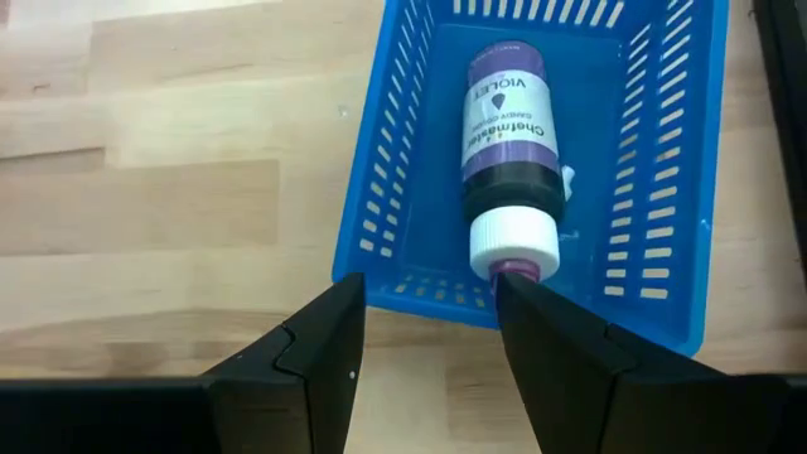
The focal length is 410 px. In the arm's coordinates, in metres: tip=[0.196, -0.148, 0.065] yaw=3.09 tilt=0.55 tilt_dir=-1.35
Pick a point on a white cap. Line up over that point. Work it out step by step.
White cap: pixel (513, 231)
Spot straight below the gripper: (445, 297)
Offset right in the picture ≈ 0.022 m
Offset up in the picture ≈ 0.020 m
Picture right, in the arm's axes = (cos(yaw), sin(yaw)) = (cos(3.09), sin(3.09)) = (-0.999, 0.052)
Picture up, in the arm's axes = (-sin(yaw), cos(yaw)) = (-0.052, -0.999)
Move = offset right * picture right + offset up * picture up = 0.022 * (-0.999, 0.052) + 0.020 * (-0.052, -0.999) = (-0.023, -0.019) m
Target = tip + move = (0.196, -0.148) + (-0.023, -0.019) = (0.173, -0.167) m
Length of the move = sqrt((-0.023)^2 + (-0.019)^2) = 0.030 m
Already lined up (within 0.02 m)? 0.030 >= 0.02, so no
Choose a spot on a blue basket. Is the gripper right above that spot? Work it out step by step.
Blue basket: pixel (632, 51)
Spot straight below the gripper: (445, 297)
Offset right in the picture ≈ 0.085 m
Offset up in the picture ≈ 0.113 m
Picture right, in the arm's axes = (cos(yaw), sin(yaw)) = (cos(3.09), sin(3.09)) = (-0.999, 0.052)
Picture up, in the arm's axes = (-sin(yaw), cos(yaw)) = (-0.052, -0.999)
Move = offset right * picture right + offset up * picture up = 0.085 * (-0.999, 0.052) + 0.113 * (-0.052, -0.999) = (-0.091, -0.108) m
Target = tip + move = (0.196, -0.148) + (-0.091, -0.108) = (0.105, -0.256) m
Length of the move = sqrt((-0.091)^2 + (-0.108)^2) = 0.141 m
Lined up (within 0.02 m)? 0.141 >= 0.02, so no
